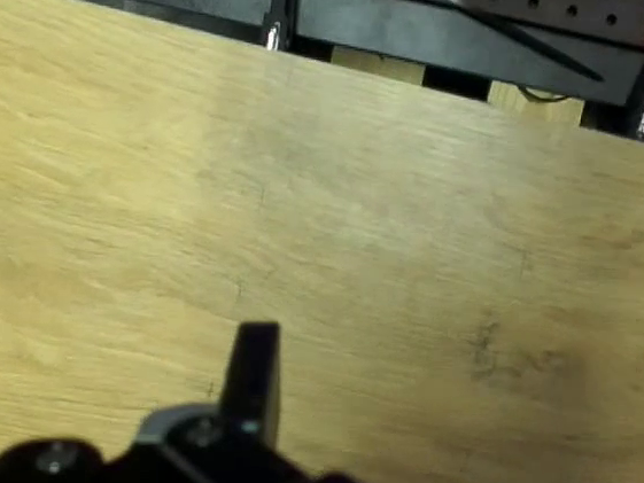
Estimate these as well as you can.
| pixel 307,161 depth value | 47.5 cm |
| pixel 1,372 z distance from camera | 50.4 cm |
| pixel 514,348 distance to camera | 47.4 cm |
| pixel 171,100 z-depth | 47.9 cm |
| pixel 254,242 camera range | 48.2 cm |
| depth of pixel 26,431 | 50.7 cm |
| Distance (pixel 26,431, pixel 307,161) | 23.6 cm |
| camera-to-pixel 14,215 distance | 49.3 cm |
